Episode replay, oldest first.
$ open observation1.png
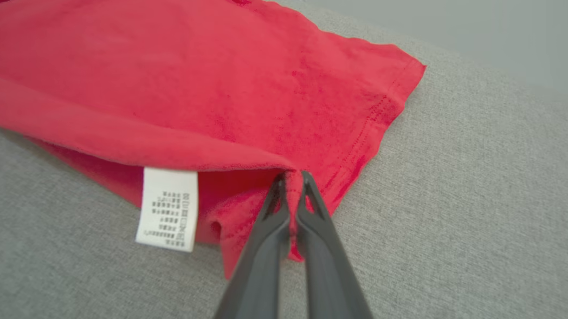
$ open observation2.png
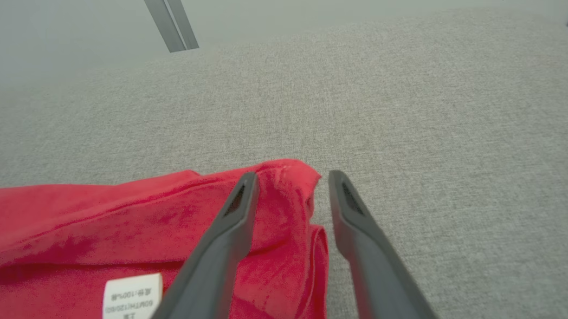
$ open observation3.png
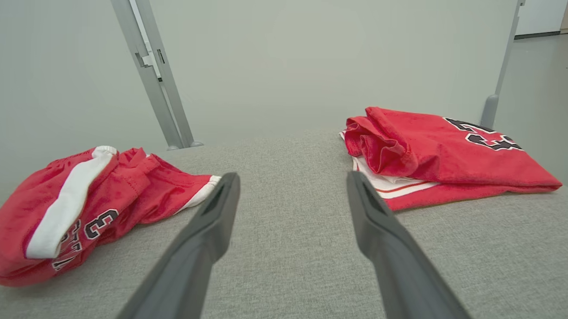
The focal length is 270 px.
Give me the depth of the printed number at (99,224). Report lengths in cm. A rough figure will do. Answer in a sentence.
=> Its depth is about 25 cm.
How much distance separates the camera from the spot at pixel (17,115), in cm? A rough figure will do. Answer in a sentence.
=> It's about 69 cm away.
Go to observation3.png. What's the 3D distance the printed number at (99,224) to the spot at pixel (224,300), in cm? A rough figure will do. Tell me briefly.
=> Around 14 cm, point to point.
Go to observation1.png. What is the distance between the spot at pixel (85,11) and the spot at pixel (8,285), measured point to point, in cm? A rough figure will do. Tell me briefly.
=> 25 cm
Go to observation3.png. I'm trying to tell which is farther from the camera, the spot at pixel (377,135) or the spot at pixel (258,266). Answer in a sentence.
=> I'd go with the spot at pixel (377,135).
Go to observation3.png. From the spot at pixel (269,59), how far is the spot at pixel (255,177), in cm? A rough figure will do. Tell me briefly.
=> Just about 47 cm.
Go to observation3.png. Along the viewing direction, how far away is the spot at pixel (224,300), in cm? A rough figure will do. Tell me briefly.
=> Close to 21 cm.
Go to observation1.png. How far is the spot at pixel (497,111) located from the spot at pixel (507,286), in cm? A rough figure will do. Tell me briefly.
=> Approximately 18 cm.
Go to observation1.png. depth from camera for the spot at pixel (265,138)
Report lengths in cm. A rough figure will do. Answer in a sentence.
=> The depth is 19 cm.
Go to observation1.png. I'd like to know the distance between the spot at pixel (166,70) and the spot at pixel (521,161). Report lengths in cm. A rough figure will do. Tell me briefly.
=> Around 30 cm, point to point.
